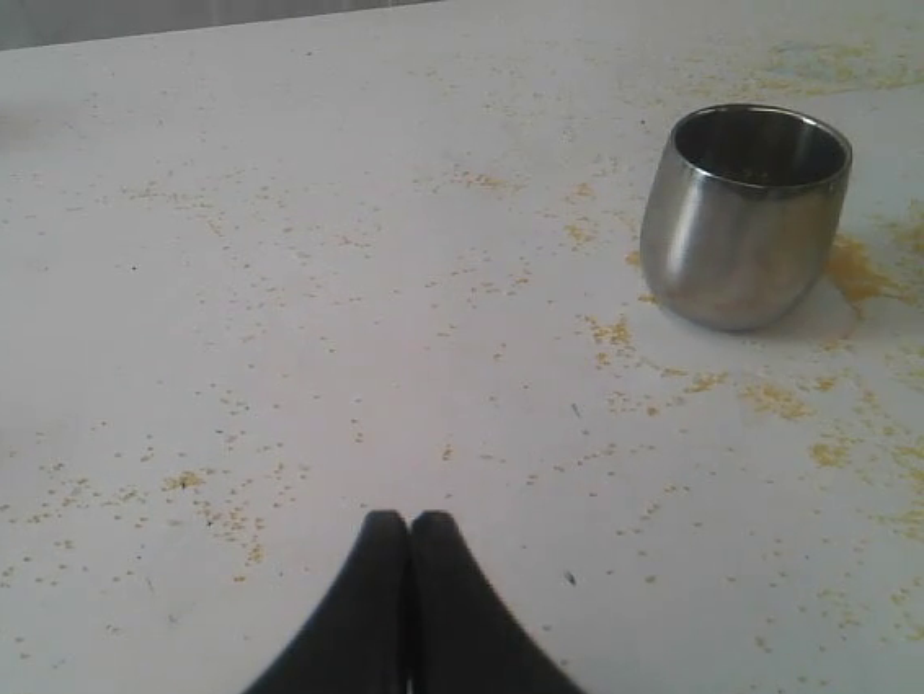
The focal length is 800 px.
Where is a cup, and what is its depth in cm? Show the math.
Location: (715, 200)
Endpoints: (709, 327), (773, 108)
Span in the image = √((773 - 709)² + (327 - 108)²) = 228 px
Real span ≈ 9.3 cm
Depth = focal length · real span / span in the image = 800 · 9.3 / 228 = 32.6 cm
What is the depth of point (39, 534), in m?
0.291
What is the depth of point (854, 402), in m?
0.317
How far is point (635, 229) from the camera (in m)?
0.412
